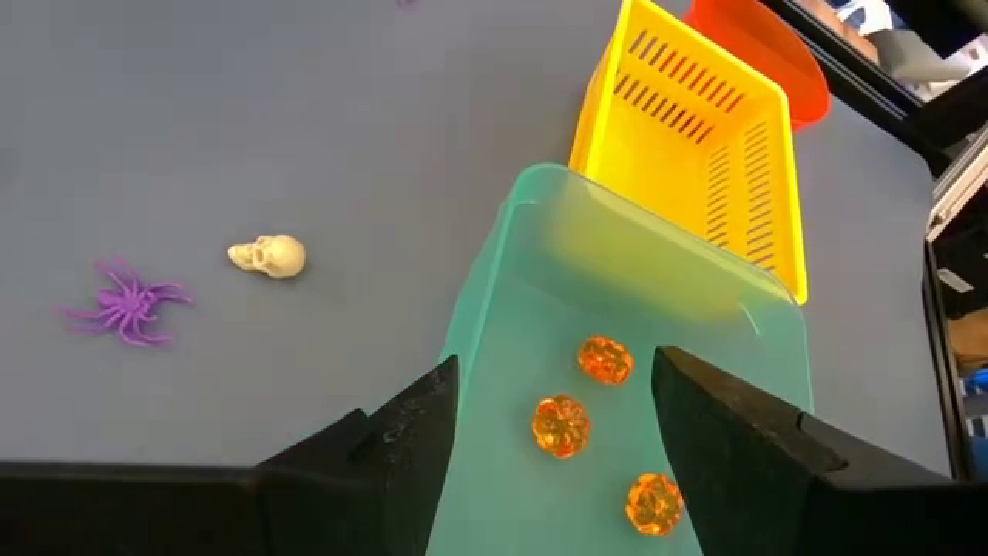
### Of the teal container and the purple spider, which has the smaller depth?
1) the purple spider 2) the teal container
1) the purple spider

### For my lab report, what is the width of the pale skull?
14 mm

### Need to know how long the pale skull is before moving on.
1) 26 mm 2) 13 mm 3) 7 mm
1) 26 mm

